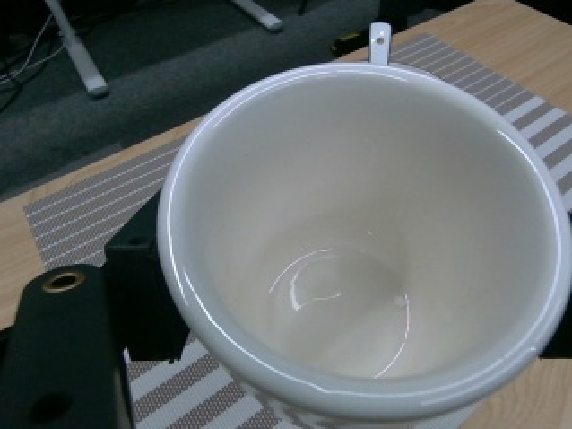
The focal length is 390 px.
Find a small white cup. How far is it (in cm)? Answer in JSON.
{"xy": [366, 243], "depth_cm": 11.6}
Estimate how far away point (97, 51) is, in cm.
164.2
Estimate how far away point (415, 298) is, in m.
0.11
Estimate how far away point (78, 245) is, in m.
0.28
